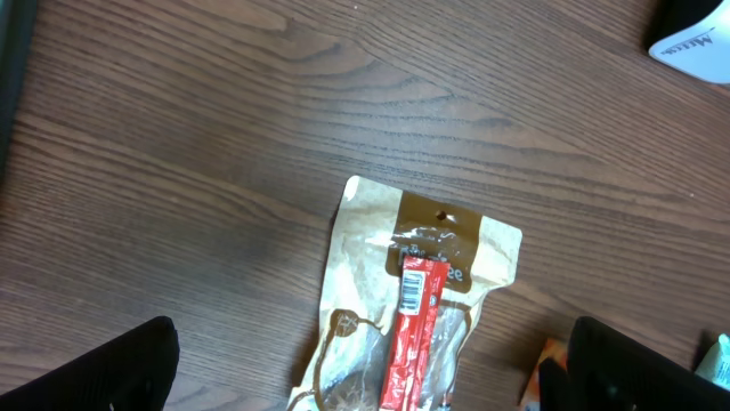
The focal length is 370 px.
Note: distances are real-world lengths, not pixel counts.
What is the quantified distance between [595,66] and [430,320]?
0.242 m

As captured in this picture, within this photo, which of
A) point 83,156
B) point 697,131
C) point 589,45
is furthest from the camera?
point 697,131

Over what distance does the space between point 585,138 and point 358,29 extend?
206 mm

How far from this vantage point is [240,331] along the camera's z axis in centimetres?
28.8

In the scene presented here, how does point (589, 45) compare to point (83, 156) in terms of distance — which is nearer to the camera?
point (83, 156)

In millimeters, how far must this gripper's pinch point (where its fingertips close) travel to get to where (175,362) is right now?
50

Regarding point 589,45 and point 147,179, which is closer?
point 147,179

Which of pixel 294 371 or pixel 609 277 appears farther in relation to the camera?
pixel 609 277

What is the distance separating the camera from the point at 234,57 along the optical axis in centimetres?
25.3

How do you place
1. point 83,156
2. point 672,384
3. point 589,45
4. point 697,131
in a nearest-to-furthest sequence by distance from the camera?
point 672,384
point 83,156
point 589,45
point 697,131

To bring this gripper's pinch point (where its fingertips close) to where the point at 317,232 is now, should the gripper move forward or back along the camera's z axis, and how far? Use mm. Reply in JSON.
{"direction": "forward", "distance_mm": 189}

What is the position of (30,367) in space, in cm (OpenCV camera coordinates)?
(-24.5, 11.7, 26.7)

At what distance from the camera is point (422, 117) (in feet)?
0.925

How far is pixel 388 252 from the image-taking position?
272 millimetres

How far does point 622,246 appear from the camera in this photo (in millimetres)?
332

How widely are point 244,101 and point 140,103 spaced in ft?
0.224

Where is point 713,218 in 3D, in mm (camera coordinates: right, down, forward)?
(324, 11, 343)

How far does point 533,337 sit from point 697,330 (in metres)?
0.179

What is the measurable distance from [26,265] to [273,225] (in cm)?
17.0

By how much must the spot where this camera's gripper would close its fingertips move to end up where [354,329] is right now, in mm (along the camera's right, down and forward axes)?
(-9, 60, 188)

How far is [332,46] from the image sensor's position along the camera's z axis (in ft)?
0.861

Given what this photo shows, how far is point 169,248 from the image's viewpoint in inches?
10.56

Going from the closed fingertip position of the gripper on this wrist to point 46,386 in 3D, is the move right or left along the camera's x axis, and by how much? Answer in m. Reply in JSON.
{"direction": "left", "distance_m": 0.054}

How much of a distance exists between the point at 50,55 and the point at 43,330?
191mm

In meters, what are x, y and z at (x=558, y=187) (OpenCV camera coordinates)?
(0.161, -0.016, 0.311)

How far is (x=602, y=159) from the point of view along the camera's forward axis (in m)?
0.313

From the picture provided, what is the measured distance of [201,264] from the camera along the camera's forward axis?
0.899ft
